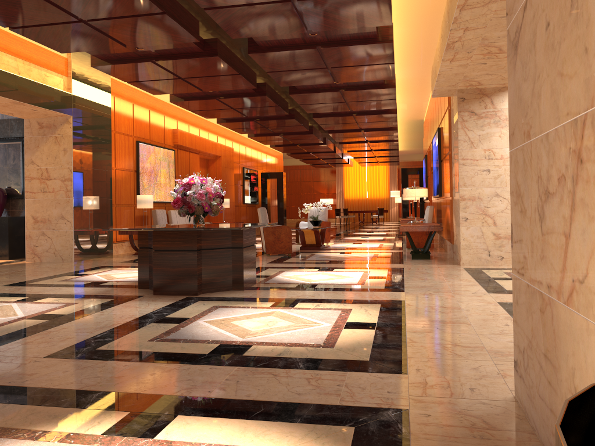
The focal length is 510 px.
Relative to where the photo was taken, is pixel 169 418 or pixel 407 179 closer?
pixel 169 418

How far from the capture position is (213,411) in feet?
7.81

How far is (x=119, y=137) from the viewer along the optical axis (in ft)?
37.3

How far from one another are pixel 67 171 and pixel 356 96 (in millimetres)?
5940

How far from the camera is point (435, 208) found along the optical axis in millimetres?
12956

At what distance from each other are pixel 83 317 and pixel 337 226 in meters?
21.0

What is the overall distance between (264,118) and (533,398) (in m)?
12.1

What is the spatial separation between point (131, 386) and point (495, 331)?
2574 mm

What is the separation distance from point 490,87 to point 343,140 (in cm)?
1016

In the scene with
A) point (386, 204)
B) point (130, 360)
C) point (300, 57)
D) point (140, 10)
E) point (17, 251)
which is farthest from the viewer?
point (386, 204)

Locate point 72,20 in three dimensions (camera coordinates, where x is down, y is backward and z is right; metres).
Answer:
(-2.23, -6.30, -2.75)

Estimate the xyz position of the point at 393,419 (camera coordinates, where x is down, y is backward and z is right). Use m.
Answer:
(0.95, -2.25, 0.42)

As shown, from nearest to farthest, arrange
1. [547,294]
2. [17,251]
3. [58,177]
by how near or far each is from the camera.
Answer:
1. [547,294]
2. [58,177]
3. [17,251]

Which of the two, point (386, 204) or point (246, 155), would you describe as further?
point (386, 204)

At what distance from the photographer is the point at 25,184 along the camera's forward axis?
387 inches

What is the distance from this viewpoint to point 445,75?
7.14 meters

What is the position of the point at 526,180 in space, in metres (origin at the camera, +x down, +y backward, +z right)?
(-0.09, -2.19, 0.97)

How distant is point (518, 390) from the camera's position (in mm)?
2422

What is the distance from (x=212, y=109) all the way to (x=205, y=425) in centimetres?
1043

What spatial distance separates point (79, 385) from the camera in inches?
109

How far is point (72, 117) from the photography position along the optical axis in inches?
381

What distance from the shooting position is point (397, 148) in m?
21.5

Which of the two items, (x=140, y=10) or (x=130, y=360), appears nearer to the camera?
(x=130, y=360)
